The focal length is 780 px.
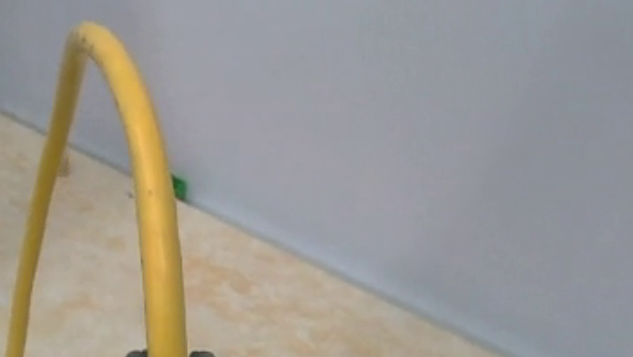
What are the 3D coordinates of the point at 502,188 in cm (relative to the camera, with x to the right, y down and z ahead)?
(16.5, 1.1, 74.5)

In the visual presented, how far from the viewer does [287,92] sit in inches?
32.14

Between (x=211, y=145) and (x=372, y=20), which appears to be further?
(x=211, y=145)

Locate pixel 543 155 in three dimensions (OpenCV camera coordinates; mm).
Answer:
(193, -17, 718)

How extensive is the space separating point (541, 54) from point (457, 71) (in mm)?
72

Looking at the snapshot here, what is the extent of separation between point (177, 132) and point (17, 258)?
0.815ft

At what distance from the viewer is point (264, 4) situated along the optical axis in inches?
31.18

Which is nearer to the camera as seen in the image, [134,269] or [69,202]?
[134,269]

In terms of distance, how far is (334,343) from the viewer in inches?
28.62

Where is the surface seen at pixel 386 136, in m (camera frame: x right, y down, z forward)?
(0.064, -0.039, 0.780)

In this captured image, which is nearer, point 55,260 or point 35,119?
point 55,260

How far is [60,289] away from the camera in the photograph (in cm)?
71.3

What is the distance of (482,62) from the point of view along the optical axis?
71.4 centimetres

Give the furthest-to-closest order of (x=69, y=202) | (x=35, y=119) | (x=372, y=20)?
(x=35, y=119), (x=69, y=202), (x=372, y=20)

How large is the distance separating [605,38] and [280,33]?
0.294 meters

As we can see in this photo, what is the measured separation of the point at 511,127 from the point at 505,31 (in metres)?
0.082

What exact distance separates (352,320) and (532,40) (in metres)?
0.295

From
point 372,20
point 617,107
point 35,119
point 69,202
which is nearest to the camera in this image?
point 617,107

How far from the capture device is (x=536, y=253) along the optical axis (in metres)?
0.750

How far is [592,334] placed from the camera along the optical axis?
0.752m

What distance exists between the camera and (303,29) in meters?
0.783

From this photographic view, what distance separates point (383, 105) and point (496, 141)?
0.362 ft

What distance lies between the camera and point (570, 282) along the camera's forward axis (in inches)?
29.32
